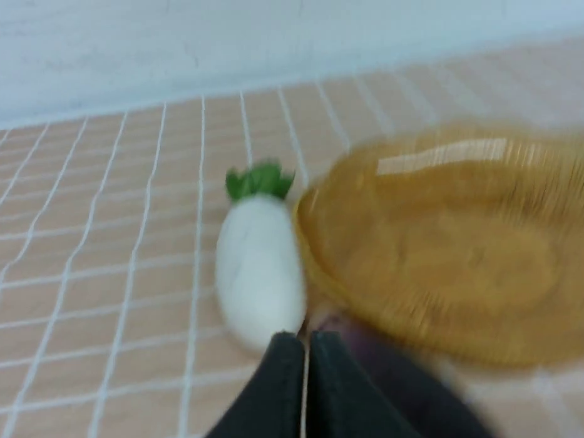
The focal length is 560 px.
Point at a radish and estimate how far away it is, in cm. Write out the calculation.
Pixel: (258, 268)
Edge pixels: (215, 261), (298, 253)
Size in the image = sqrt((298 - 215)^2 + (261 - 253)^2) = 83 px
True size: about 5.1 cm
Depth = focal length * true size / size in the image = 560 * 5.1 / 83 = 34.4 cm
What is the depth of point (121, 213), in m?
0.49
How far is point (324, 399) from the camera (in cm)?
8.8
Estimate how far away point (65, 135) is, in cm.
66.1
